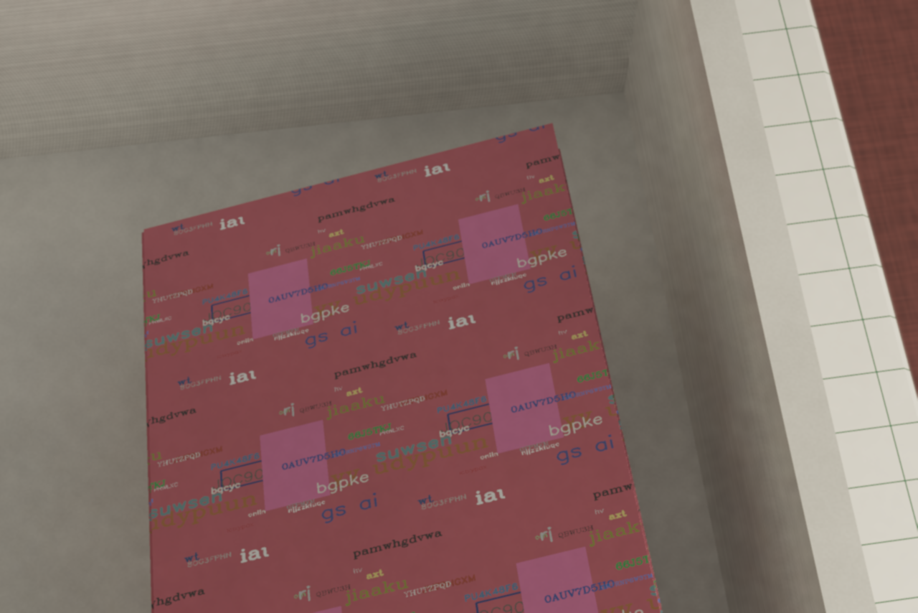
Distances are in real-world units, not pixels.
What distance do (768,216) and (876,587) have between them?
13.8 cm

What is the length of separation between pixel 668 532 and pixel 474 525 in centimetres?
12.3

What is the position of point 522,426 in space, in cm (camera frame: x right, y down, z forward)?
(1.6, 3.0, 56.9)

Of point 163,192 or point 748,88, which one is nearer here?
point 748,88

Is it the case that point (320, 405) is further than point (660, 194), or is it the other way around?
point (660, 194)

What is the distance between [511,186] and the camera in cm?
62.8

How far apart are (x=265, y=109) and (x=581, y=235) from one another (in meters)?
0.10

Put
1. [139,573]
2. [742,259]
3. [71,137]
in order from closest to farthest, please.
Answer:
[742,259]
[139,573]
[71,137]

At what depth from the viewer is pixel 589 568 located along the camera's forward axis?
535 mm

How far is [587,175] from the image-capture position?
0.72 m

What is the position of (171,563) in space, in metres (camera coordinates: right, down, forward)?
(-0.071, 0.063, 0.566)

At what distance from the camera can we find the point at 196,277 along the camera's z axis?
0.63 m

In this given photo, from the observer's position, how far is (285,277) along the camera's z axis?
0.62 m

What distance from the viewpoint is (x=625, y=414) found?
678mm

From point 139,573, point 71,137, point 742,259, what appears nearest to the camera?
point 742,259

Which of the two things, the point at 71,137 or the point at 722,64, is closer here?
the point at 722,64

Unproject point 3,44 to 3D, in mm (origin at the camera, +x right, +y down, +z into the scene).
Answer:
(-131, -75, 662)

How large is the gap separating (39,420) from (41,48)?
108 millimetres

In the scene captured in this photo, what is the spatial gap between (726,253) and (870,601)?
0.11 metres

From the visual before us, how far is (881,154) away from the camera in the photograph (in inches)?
71.27

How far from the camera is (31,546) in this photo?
65.6cm

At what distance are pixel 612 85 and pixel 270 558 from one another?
0.23 meters

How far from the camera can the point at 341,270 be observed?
622 millimetres
